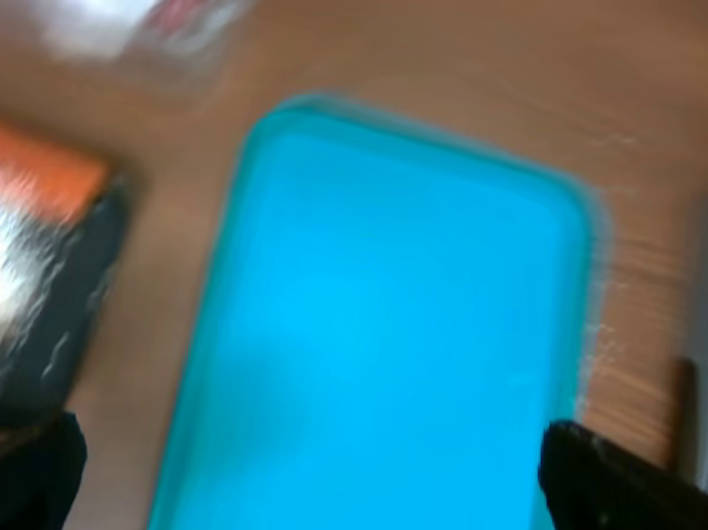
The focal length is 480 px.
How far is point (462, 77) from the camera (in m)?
0.420
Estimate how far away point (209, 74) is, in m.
0.375
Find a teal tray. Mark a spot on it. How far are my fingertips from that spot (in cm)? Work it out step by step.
Where the fingertips would meet: pixel (309, 438), depth ~ 9.5 cm
Teal tray: pixel (379, 382), depth ~ 37.0 cm
Ahead = object depth - fingertip depth = 37.0 - 9.5 = 27.5 cm
Right of the fingertips ~ 5.1 cm
Down from the fingertips ~ 5.4 cm
Distance = sqrt(ahead**2 + right**2 + down**2) = sqrt(27.5**2 + 5.1**2 + 5.4**2) = 28.5 cm
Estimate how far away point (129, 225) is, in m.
0.349
